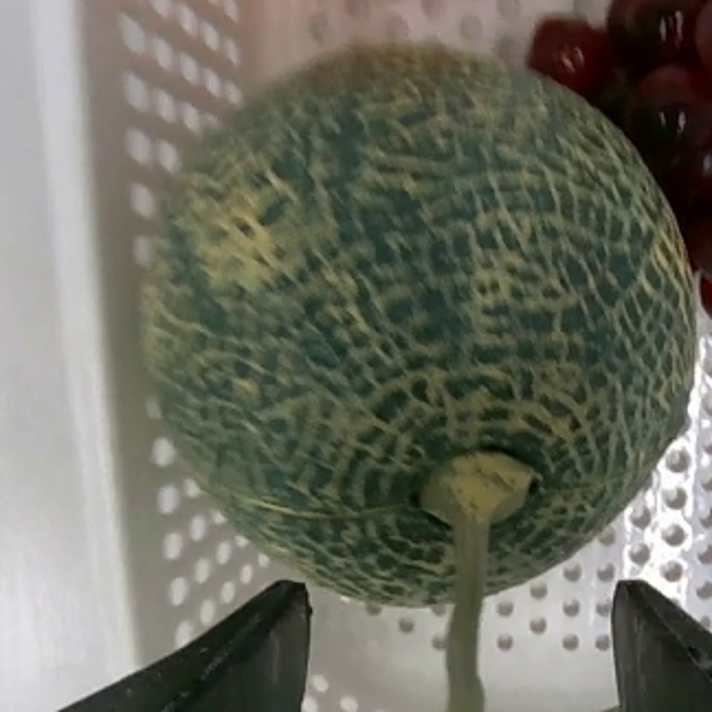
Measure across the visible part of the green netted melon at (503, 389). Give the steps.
True size ≈ 10.0 cm
Endpoints: (196, 480), (694, 334)
Size in pixels = sqrt((694 - 196)^2 + (480 - 334)^2) = 519 px
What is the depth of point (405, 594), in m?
0.170
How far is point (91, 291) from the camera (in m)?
0.177
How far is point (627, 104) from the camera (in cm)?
19.1
